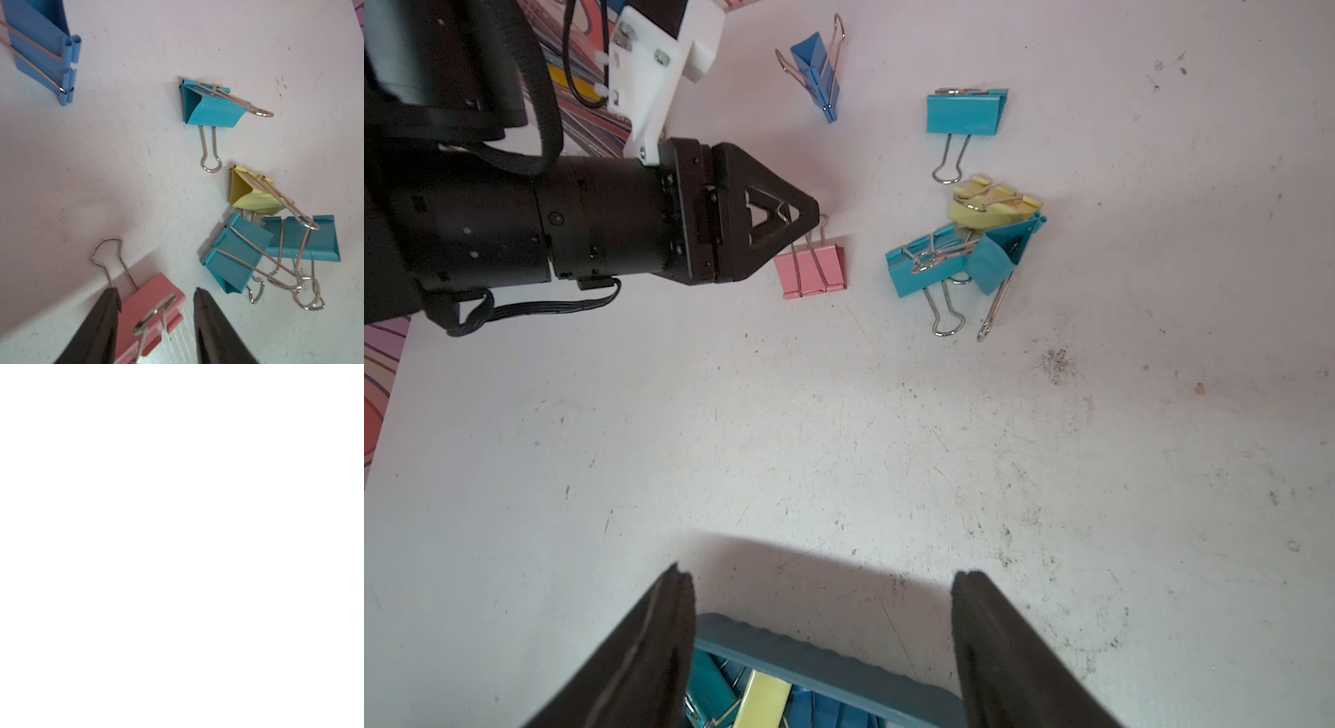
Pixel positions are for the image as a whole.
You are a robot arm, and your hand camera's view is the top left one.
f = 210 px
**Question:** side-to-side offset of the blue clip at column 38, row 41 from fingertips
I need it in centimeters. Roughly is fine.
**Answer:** Left: 5 centimeters.

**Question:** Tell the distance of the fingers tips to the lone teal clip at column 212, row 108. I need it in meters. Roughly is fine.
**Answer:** 0.13 meters.

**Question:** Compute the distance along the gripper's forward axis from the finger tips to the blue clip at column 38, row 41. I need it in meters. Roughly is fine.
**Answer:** 0.05 meters.

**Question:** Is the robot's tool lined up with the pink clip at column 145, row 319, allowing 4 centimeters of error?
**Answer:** Yes.

